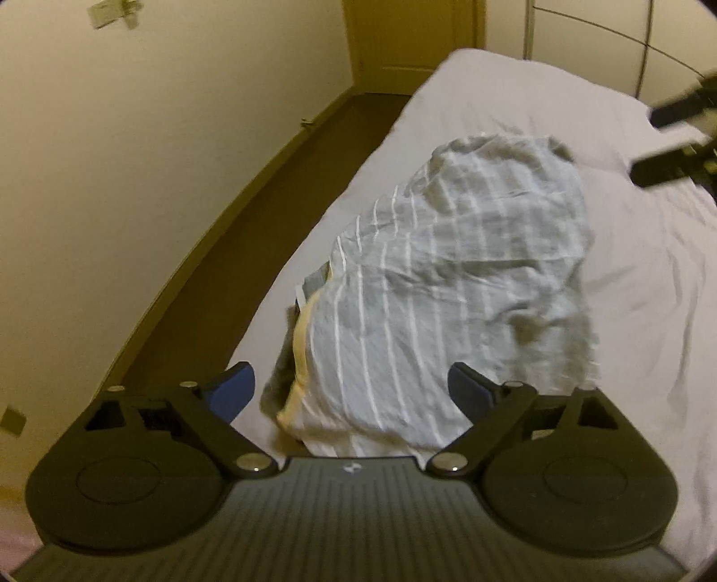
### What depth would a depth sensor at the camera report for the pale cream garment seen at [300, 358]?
About 8.4 in.

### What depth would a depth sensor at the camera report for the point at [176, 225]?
About 42.6 in.

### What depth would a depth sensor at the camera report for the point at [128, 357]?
About 39.1 in.

